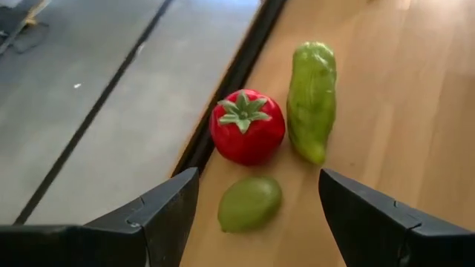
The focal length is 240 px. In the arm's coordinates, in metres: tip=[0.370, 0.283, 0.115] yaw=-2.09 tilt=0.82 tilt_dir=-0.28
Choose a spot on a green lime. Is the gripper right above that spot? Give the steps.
Green lime: pixel (251, 199)
Spot straight below the gripper: (285, 213)
Offset right in the image ≈ -0.023 m
Offset up in the image ≈ 0.006 m
Image right, in the arm's axes = (cos(yaw), sin(yaw)) = (cos(-2.09), sin(-2.09)) = (-0.496, -0.868)
Image up, in the arm's axes = (-sin(yaw), cos(yaw)) = (0.868, -0.496)
Move = offset right × image right + offset up × image up = -0.023 × (-0.496, -0.868) + 0.006 × (0.868, -0.496) = (0.017, 0.017) m
Goal = tip + move = (0.370, 0.283) + (0.017, 0.017) = (0.387, 0.300) m
Distance to move = √(0.017² + 0.017²) = 0.024 m
Lined up (within 0.02 m)? 0.024 ≥ 0.02, so no
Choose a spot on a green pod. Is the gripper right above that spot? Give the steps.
Green pod: pixel (312, 97)
Spot straight below the gripper: (285, 213)
Offset right in the image ≈ 0.035 m
Offset up in the image ≈ 0.090 m
Image right, in the arm's axes = (cos(yaw), sin(yaw)) = (cos(-2.09), sin(-2.09)) = (-0.496, -0.868)
Image up, in the arm's axes = (-sin(yaw), cos(yaw)) = (0.868, -0.496)
Move = offset right × image right + offset up × image up = 0.035 × (-0.496, -0.868) + 0.090 × (0.868, -0.496) = (0.061, -0.075) m
Goal = tip + move = (0.370, 0.283) + (0.061, -0.075) = (0.431, 0.208) m
Distance to move = √(0.061² + (-0.075)²) = 0.097 m
Lined up (within 0.02 m)? 0.097 ≥ 0.02, so no
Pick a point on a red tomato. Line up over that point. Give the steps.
Red tomato: pixel (246, 122)
Spot straight below the gripper: (285, 213)
Offset right in the image ≈ -0.020 m
Offset up in the image ≈ 0.063 m
Image right, in the arm's axes = (cos(yaw), sin(yaw)) = (cos(-2.09), sin(-2.09)) = (-0.496, -0.868)
Image up, in the arm's axes = (-sin(yaw), cos(yaw)) = (0.868, -0.496)
Move = offset right × image right + offset up × image up = -0.020 × (-0.496, -0.868) + 0.063 × (0.868, -0.496) = (0.065, -0.014) m
Goal = tip + move = (0.370, 0.283) + (0.065, -0.014) = (0.435, 0.269) m
Distance to move = √(0.065² + (-0.014)²) = 0.066 m
Lined up to begin with (within 0.02 m)? 0.066 ≥ 0.02, so no
